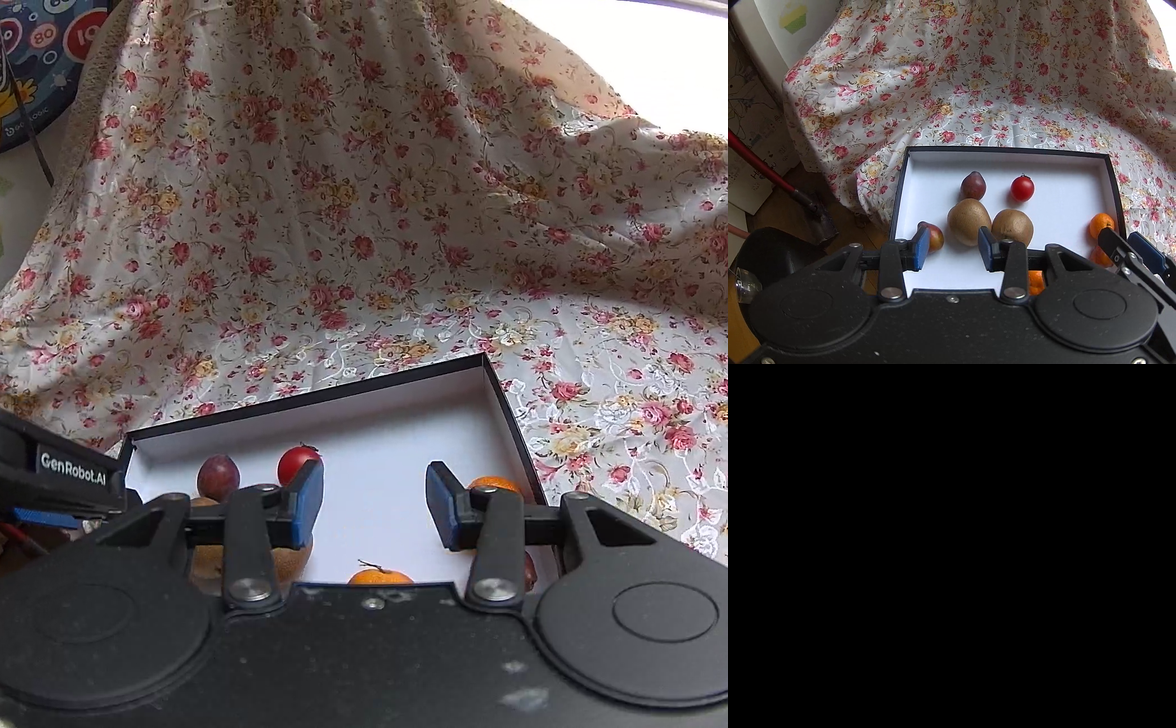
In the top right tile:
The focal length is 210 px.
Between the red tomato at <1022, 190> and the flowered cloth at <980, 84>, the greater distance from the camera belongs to the flowered cloth.
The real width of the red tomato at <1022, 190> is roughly 4 centimeters.
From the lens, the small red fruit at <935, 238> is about 25 centimeters away.
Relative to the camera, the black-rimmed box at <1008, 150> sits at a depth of 29 centimeters.
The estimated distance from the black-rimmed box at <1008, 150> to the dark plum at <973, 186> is 7 centimeters.
